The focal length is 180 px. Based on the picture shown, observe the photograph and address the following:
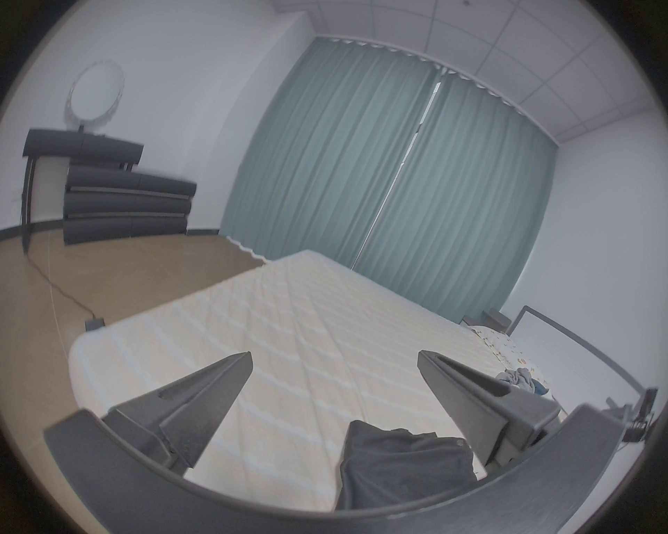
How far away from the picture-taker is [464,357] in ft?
2.454

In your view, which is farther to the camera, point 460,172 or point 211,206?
point 211,206

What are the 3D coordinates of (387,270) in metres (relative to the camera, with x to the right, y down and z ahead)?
(0.521, 0.041, 1.699)

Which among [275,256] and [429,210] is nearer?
[429,210]

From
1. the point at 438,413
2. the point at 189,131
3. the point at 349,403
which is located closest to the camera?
the point at 349,403

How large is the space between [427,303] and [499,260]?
0.895m

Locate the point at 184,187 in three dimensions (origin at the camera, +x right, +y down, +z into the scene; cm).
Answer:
(-140.7, -75.2, 131.9)

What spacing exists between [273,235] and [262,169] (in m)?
0.759

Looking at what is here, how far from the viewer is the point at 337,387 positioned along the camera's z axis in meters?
0.350

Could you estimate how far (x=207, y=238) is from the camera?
174.6 centimetres

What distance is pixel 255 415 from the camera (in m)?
0.221

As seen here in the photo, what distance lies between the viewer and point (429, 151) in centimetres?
139.6

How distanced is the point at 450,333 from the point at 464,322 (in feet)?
2.784

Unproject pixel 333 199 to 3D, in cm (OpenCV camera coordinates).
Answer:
(0.6, -65.3, 168.1)

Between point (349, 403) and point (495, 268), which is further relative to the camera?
point (495, 268)

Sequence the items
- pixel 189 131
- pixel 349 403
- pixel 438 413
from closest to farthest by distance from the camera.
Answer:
pixel 349 403
pixel 438 413
pixel 189 131

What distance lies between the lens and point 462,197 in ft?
4.637

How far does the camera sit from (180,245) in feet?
4.350

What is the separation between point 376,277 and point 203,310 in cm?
155.0

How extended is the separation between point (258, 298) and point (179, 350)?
286 mm

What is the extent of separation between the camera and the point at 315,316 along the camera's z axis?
579 mm

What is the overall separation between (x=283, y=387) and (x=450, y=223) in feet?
5.917

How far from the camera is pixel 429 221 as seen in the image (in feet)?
5.028
